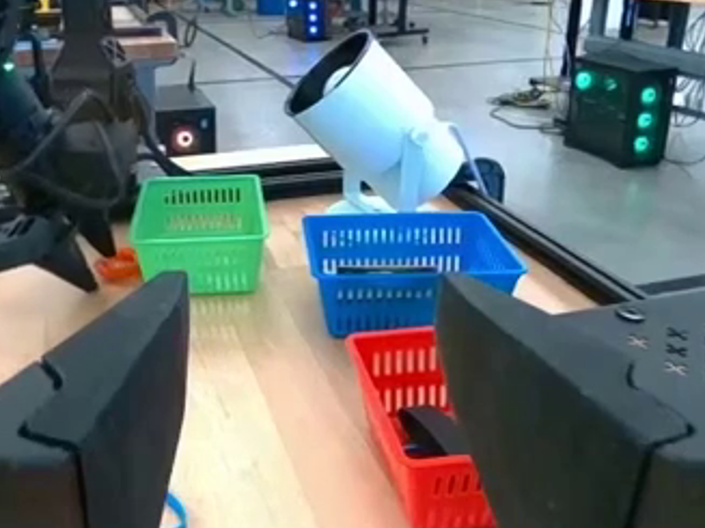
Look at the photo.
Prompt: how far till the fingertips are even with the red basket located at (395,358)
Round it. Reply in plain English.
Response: Along where the gripper points, the separation between its tips and the red basket located at (395,358) is 26 centimetres.

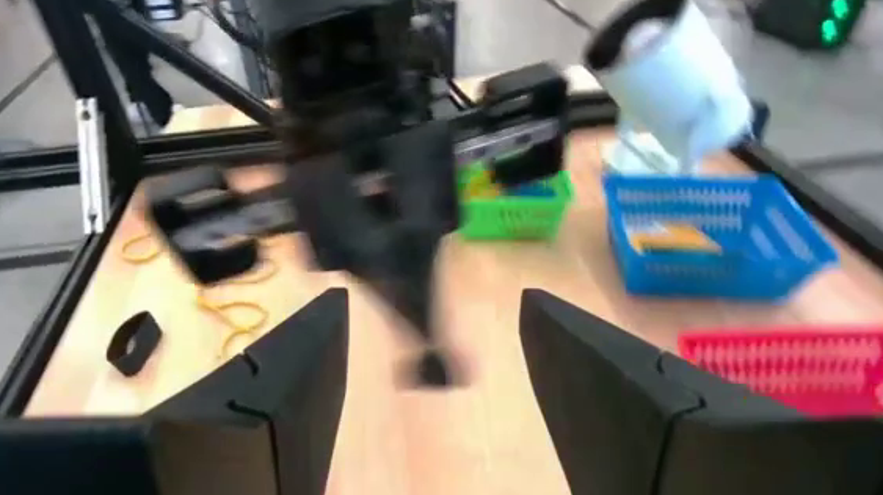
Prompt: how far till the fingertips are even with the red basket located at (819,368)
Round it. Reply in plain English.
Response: Along where the gripper points, the separation between its tips and the red basket located at (819,368) is 19 centimetres.

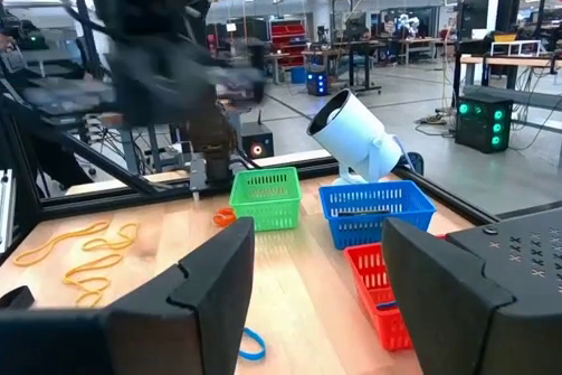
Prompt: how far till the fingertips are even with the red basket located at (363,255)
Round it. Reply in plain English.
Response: Along where the gripper points, the separation between its tips and the red basket located at (363,255) is 26 centimetres.

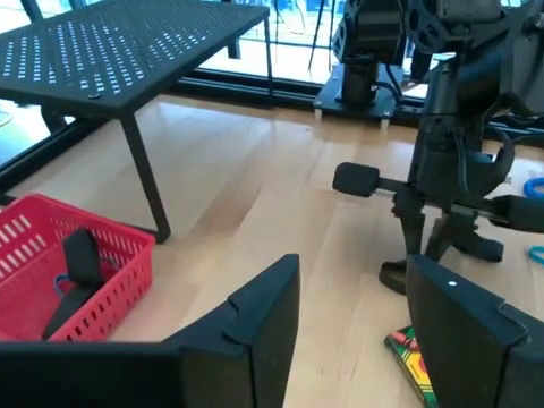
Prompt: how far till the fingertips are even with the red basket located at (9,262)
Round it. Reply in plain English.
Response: Along where the gripper points, the separation between its tips and the red basket located at (9,262) is 20 centimetres.

